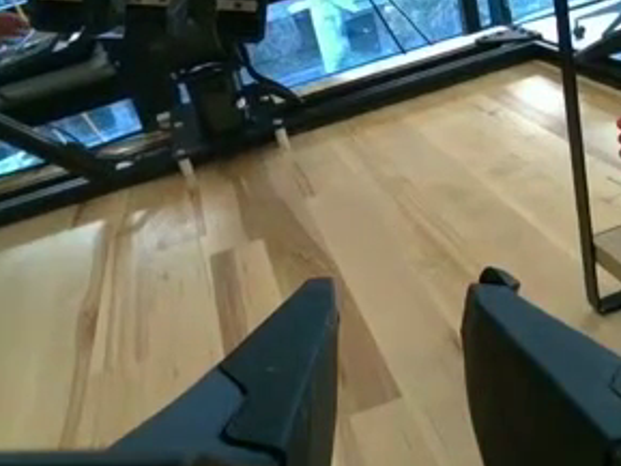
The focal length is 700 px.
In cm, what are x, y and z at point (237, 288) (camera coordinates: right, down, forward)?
(-5.2, 3.9, 50.7)

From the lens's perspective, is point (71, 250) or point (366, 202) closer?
point (366, 202)

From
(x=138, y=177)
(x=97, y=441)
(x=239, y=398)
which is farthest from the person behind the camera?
(x=138, y=177)

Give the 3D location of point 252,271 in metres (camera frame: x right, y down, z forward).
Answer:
(-0.042, 0.028, 0.523)

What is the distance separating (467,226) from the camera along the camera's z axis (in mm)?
502

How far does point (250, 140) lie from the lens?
2.480ft

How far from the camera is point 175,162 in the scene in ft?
2.470

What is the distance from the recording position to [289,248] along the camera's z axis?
1.773ft

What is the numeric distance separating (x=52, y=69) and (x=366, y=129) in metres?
0.646

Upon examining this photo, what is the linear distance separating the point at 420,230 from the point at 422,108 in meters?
0.270

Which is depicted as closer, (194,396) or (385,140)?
(194,396)

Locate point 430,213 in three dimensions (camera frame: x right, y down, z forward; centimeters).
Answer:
(9.2, -1.5, 53.2)

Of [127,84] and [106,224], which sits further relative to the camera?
[127,84]

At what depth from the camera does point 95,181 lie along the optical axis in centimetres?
75.5

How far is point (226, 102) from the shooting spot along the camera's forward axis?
0.746 meters

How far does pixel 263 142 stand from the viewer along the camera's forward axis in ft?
2.518

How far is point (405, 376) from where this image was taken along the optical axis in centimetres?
37.9

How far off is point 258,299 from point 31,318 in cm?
18.8

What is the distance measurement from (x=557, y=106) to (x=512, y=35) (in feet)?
0.743

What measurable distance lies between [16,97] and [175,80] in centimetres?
47.7

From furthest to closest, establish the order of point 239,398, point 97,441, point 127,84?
point 127,84 → point 97,441 → point 239,398

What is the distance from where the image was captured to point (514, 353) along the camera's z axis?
81mm

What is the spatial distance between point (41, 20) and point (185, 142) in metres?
0.235
